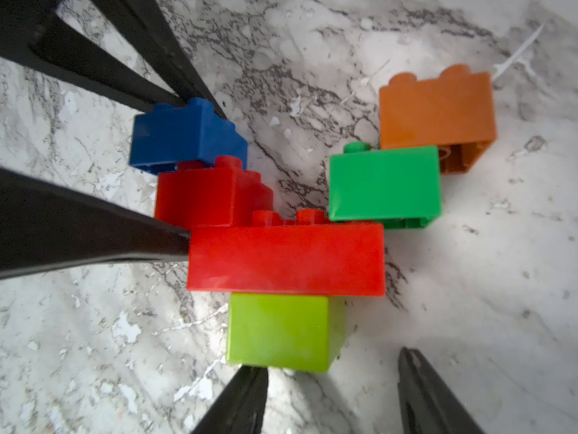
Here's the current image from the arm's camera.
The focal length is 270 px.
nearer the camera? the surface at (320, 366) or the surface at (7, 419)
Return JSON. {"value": "surface at (320, 366)"}
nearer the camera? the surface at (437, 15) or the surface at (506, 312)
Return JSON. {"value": "surface at (506, 312)"}
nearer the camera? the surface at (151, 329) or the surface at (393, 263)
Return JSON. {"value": "surface at (393, 263)"}
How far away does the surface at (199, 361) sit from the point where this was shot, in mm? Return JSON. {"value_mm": 124}
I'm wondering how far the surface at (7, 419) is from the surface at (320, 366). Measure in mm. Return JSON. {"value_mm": 178}
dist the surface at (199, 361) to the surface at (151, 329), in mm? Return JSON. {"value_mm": 29}
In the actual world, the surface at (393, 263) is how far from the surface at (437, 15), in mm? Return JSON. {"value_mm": 100}
